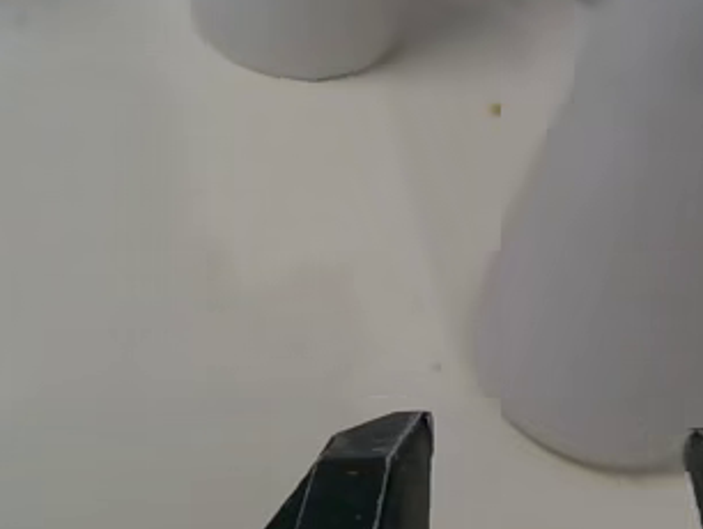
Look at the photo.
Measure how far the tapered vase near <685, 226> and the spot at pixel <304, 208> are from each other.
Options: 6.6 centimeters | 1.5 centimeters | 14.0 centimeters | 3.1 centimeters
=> 14.0 centimeters
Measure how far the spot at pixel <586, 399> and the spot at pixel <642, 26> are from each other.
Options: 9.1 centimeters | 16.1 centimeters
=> 9.1 centimeters
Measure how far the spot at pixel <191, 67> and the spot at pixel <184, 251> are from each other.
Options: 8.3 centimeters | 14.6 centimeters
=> 8.3 centimeters
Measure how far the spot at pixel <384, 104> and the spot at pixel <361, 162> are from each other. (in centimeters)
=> 3.2 centimeters
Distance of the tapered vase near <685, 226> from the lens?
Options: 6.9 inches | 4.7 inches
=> 6.9 inches
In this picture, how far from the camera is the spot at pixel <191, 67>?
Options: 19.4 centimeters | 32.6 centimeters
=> 32.6 centimeters
